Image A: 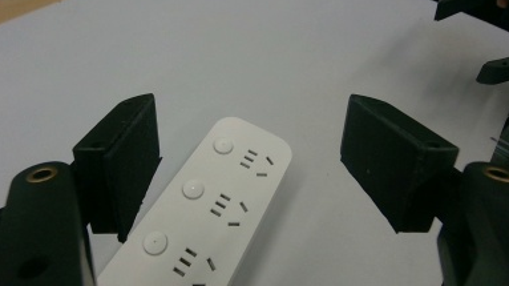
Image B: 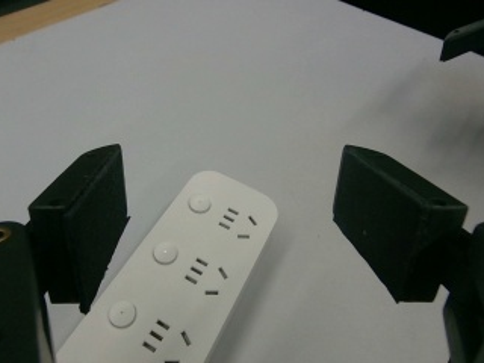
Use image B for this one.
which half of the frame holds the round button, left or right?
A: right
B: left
B

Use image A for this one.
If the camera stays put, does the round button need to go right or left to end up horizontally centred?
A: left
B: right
B

